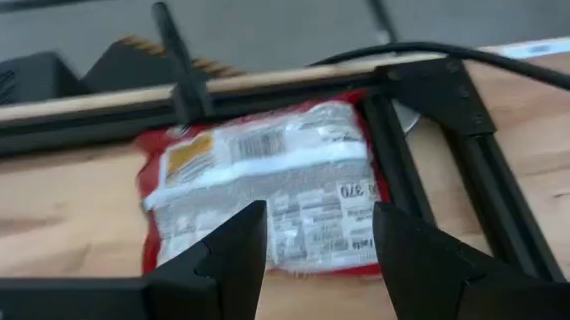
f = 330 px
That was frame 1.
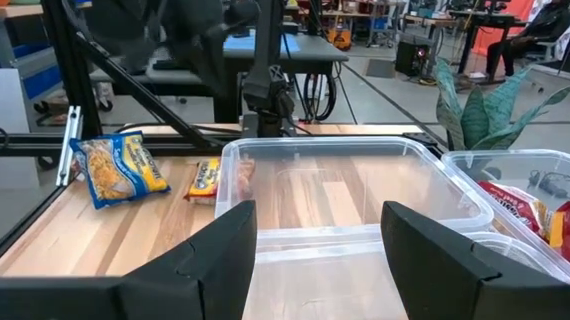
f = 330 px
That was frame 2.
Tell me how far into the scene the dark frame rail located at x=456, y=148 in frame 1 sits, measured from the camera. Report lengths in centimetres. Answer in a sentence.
The dark frame rail located at x=456, y=148 in frame 1 sits 20.2 centimeters from the camera.
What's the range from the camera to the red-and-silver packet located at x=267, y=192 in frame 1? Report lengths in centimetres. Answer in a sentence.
Looking through the camera, the red-and-silver packet located at x=267, y=192 in frame 1 is about 16.3 centimeters away.
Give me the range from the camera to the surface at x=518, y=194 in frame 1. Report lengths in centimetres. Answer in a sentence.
The camera is separated from the surface at x=518, y=194 in frame 1 by 17.6 centimeters.
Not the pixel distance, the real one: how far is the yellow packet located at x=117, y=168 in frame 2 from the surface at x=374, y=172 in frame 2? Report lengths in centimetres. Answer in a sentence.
A straight line from the yellow packet located at x=117, y=168 in frame 2 to the surface at x=374, y=172 in frame 2 would be 42.2 centimeters long.
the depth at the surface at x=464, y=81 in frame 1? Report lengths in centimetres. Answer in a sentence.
The estimated depth of the surface at x=464, y=81 in frame 1 from the camera is 20.0 centimeters.
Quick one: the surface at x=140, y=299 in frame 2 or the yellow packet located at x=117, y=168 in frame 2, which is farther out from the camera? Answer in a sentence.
Of the pair the yellow packet located at x=117, y=168 in frame 2 and the surface at x=140, y=299 in frame 2, the one farther out is the yellow packet located at x=117, y=168 in frame 2.
